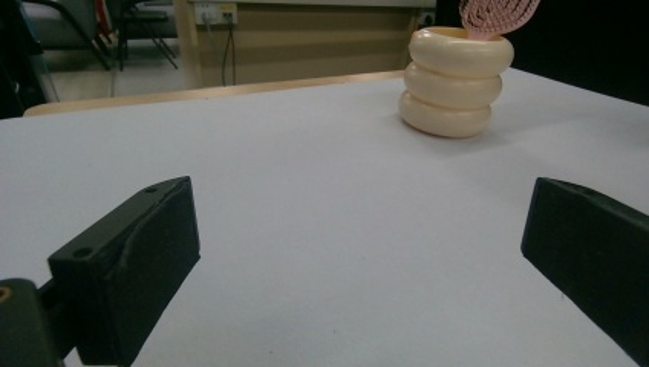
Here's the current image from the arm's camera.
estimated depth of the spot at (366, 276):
19.4 centimeters
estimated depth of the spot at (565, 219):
8.5 centimeters
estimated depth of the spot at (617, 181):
31.1 centimeters
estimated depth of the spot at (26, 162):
27.0 centimeters
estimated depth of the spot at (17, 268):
18.2 centimeters
